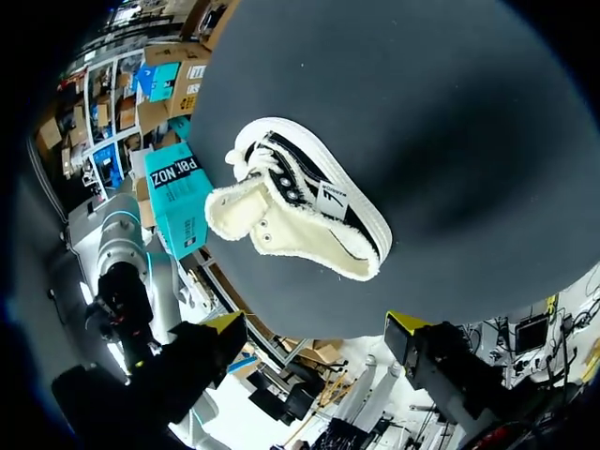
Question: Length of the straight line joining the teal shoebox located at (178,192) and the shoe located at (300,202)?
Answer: 0.387 meters

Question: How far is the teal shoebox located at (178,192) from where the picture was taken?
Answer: 0.389 meters

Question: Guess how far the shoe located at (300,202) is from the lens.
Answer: 0.176 meters

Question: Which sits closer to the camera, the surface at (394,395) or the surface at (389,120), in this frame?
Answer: the surface at (389,120)

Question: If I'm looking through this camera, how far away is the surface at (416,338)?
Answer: 0.068 meters

